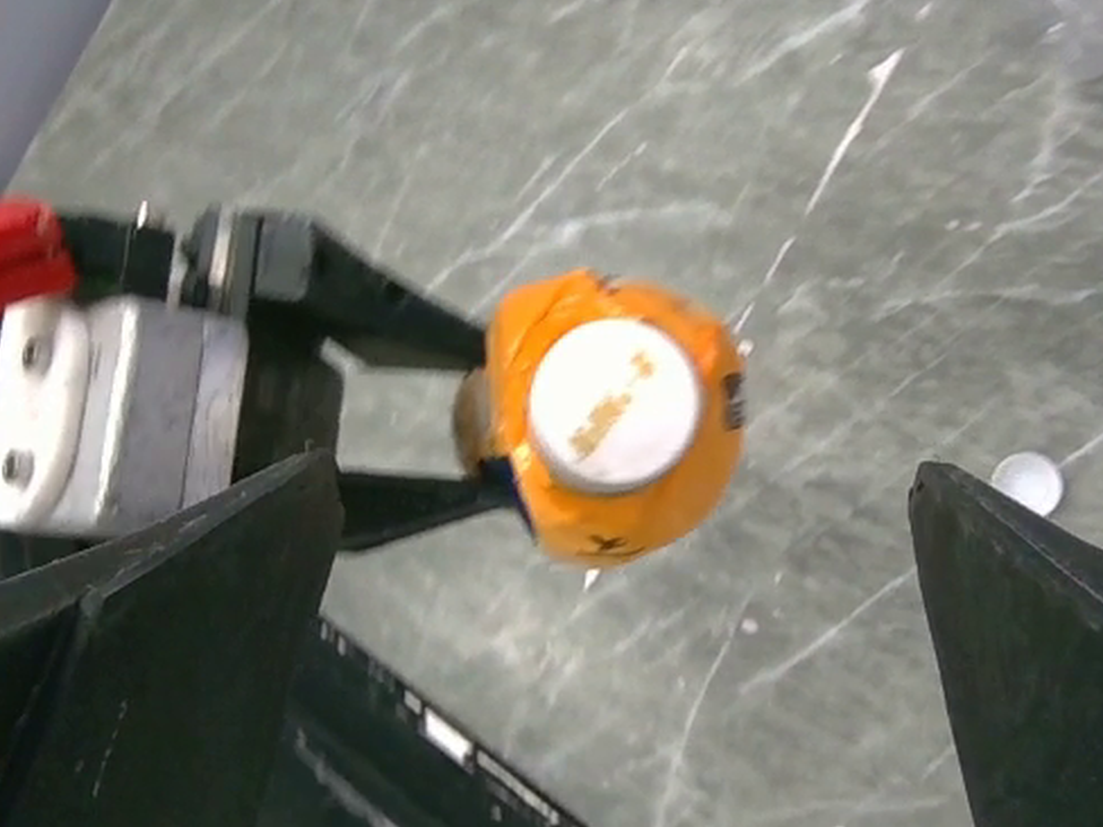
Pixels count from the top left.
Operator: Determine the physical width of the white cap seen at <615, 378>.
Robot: Around 0.030 m.
